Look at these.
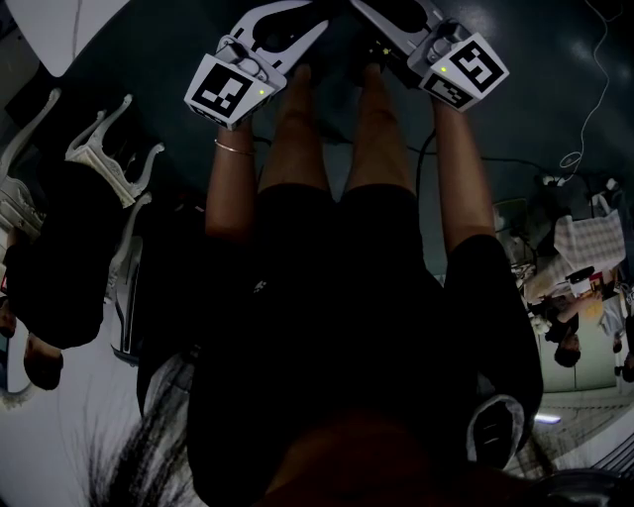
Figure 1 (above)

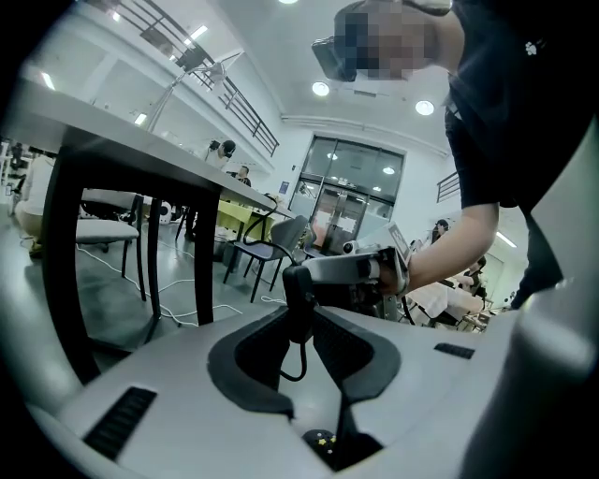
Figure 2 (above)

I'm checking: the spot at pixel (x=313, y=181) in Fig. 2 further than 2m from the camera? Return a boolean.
true
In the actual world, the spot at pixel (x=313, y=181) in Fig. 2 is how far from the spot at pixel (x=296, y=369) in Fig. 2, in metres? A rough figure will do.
5.1m
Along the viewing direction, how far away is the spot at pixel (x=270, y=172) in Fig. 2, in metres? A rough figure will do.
5.0m
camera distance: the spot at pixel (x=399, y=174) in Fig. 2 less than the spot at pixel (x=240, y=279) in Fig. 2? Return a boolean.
false
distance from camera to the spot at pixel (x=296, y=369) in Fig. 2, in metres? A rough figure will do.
0.7m
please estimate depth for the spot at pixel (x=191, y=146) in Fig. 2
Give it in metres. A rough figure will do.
3.5m
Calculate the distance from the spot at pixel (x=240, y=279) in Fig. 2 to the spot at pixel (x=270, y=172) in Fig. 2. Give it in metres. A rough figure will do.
4.7m
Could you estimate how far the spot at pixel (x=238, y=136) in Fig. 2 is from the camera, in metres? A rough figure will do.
3.0m
